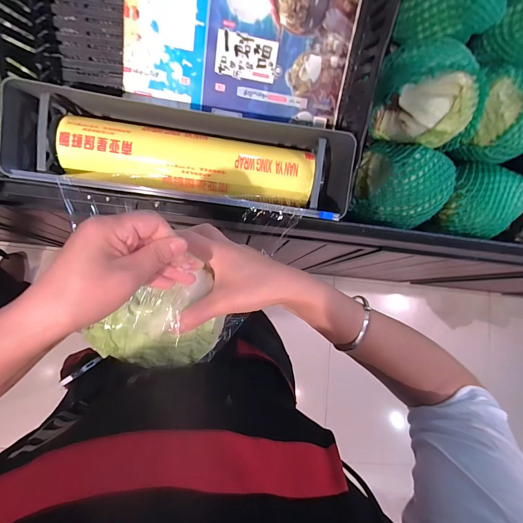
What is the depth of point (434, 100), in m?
0.397
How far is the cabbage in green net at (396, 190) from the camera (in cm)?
48.5
